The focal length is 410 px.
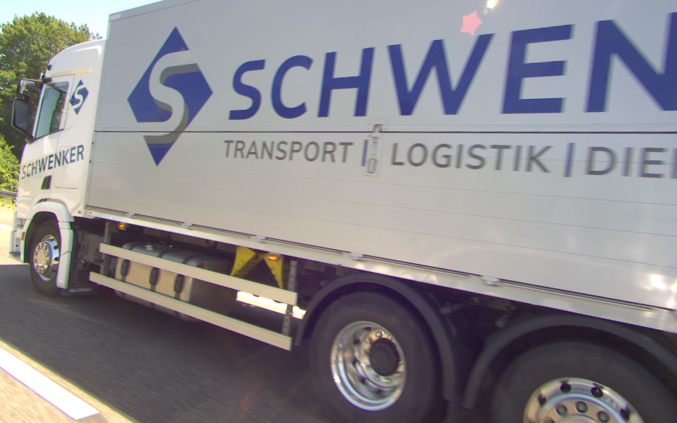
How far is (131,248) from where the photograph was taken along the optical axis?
15.0 ft

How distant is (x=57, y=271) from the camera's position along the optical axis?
5313 mm

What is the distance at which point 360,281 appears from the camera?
9.75 ft

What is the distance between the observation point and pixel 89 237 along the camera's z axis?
5077mm

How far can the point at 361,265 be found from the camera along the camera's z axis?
9.79ft

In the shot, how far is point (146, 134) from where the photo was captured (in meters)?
4.48

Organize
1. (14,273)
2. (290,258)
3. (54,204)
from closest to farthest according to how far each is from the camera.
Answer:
(290,258)
(54,204)
(14,273)

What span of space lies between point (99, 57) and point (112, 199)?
6.36 feet

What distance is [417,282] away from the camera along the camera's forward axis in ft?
8.87

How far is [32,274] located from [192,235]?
4920 mm

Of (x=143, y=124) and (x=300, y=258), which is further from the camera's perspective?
(x=143, y=124)

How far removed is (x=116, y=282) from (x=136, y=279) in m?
0.26

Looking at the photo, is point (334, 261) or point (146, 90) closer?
point (334, 261)

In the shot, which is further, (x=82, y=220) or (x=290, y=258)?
(x=82, y=220)

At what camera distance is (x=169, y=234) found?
4.14m

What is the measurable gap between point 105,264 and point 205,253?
109cm

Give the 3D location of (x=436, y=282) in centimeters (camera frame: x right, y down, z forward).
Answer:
(64, 44, 264)

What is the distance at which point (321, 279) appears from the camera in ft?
11.6

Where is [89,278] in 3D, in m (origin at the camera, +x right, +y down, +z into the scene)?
(-2.90, 0.76, 4.88)

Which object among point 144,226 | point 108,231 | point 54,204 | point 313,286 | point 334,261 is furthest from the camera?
point 54,204

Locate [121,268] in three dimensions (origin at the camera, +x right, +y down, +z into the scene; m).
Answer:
(-2.38, 0.60, 4.60)

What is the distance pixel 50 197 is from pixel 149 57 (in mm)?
2400

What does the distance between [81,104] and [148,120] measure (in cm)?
175
